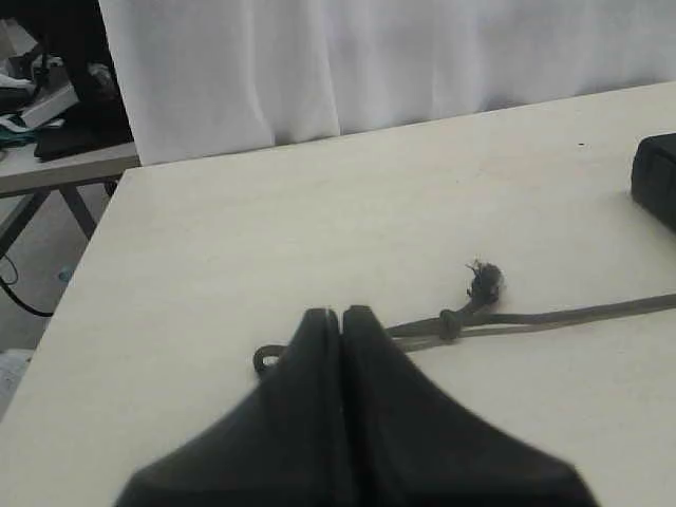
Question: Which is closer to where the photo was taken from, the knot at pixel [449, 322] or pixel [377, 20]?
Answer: knot at pixel [449, 322]

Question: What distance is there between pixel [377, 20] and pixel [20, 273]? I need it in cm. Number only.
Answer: 125.8

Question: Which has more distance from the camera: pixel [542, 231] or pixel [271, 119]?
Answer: pixel [271, 119]

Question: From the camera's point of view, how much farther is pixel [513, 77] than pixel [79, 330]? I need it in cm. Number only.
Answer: 26.1

